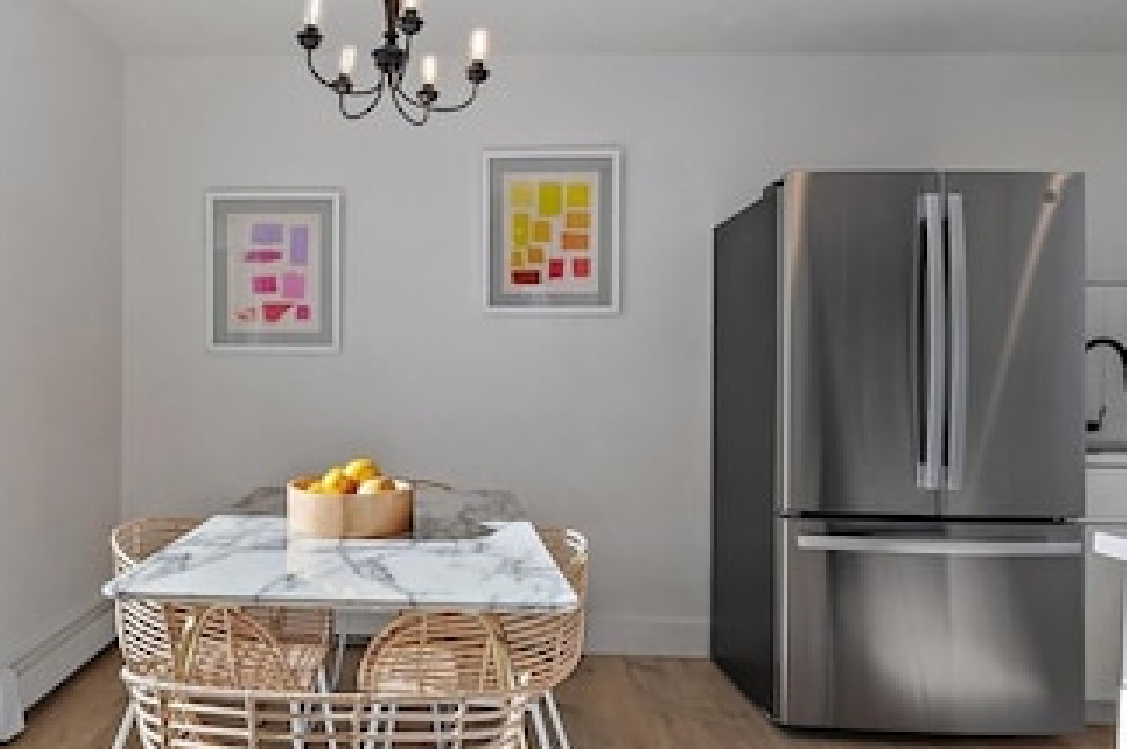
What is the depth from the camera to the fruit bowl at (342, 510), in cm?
221.1
